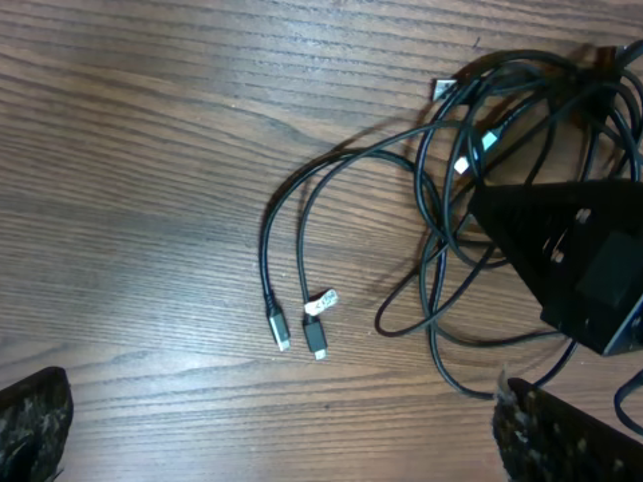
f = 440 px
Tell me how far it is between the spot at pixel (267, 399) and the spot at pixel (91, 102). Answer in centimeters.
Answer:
roughly 22.2 cm
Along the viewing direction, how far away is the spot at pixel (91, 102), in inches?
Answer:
roughly 8.2 in
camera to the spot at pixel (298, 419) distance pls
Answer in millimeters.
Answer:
roughly 323 mm
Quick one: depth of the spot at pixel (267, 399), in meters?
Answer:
roughly 0.309 m
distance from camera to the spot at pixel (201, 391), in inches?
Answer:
roughly 11.5 in
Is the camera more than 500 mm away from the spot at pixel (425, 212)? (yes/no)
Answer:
no
